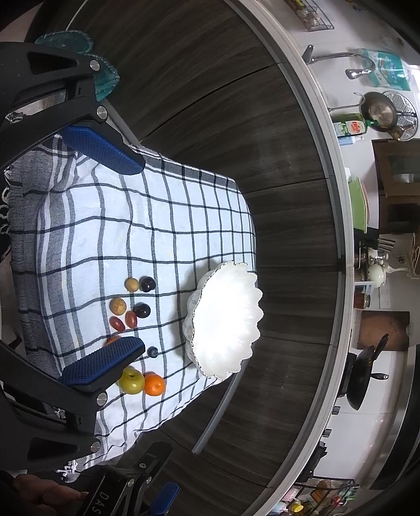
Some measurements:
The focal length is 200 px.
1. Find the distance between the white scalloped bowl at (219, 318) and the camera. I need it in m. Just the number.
0.490
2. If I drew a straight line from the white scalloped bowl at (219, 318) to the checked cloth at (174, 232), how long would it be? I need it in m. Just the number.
0.250
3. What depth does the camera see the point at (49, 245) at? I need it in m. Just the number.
0.216
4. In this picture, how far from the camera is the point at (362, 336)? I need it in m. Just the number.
0.847
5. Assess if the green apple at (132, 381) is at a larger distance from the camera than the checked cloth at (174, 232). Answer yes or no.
no
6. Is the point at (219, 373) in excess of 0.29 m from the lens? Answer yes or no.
yes
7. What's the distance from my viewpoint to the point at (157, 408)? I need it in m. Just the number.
0.325
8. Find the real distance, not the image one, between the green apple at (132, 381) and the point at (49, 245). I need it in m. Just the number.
0.245
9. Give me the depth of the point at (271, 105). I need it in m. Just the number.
0.426
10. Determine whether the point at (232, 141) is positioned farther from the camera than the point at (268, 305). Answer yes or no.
no
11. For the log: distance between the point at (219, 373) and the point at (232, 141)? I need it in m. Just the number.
0.690
